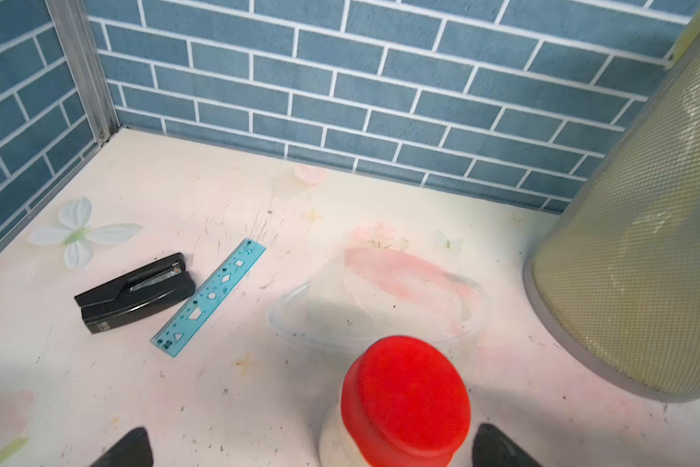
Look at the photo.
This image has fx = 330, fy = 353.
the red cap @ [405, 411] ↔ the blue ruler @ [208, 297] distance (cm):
24
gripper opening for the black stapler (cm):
4
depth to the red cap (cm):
18
